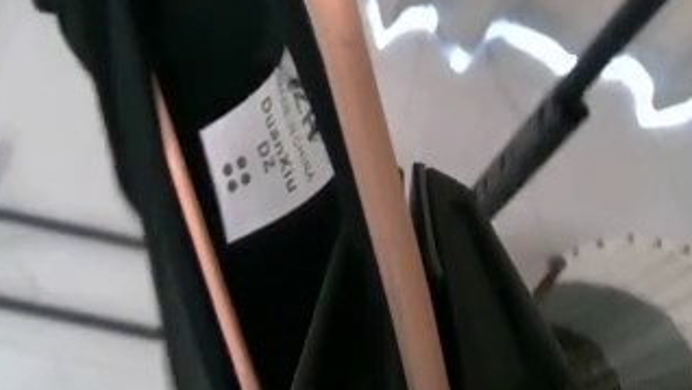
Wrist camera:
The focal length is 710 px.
Need depth of point (1, 75) from the camera.
=> around 126.7 centimetres
Of point (677, 299) and point (1, 123), which one is farther from the camera?
=> point (1, 123)
Which has the larger depth value, point (514, 49) or point (142, 297)?
=> point (514, 49)
